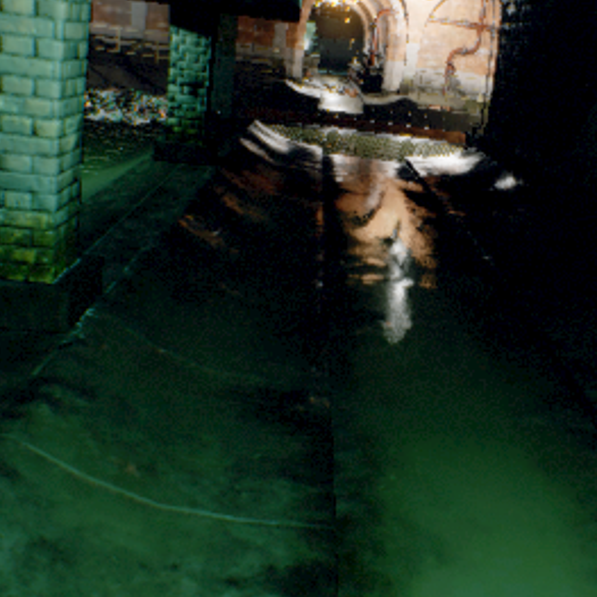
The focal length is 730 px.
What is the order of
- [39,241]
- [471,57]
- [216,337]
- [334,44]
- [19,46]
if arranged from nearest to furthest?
[19,46], [39,241], [216,337], [471,57], [334,44]

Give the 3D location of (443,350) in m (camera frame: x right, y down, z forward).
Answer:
(1.10, 0.37, 5.32)

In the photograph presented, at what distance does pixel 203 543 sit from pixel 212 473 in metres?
0.46

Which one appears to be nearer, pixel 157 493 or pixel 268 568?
pixel 268 568

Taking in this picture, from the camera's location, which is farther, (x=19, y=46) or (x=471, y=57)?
(x=471, y=57)

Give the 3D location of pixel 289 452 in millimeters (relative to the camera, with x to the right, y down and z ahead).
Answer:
(-7, 725, 3685)

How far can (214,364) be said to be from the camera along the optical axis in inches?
173

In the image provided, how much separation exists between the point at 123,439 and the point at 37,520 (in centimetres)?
66

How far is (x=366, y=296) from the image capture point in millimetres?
6315

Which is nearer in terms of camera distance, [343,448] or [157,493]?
[157,493]

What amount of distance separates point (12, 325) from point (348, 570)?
2035 millimetres

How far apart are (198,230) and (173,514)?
356cm

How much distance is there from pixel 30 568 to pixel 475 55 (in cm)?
2734

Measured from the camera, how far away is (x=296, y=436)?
383cm

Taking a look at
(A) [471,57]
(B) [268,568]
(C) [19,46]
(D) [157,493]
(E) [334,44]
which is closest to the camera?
(B) [268,568]

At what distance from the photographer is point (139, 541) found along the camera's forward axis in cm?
294

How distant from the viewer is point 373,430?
420 cm

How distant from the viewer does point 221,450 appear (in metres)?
3.61

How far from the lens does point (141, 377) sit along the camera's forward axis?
12.9ft

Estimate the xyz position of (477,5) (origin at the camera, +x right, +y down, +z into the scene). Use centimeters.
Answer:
(690, -1127, 2606)

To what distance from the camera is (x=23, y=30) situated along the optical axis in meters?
3.52

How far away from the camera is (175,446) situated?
356 centimetres

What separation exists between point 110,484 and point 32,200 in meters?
1.49
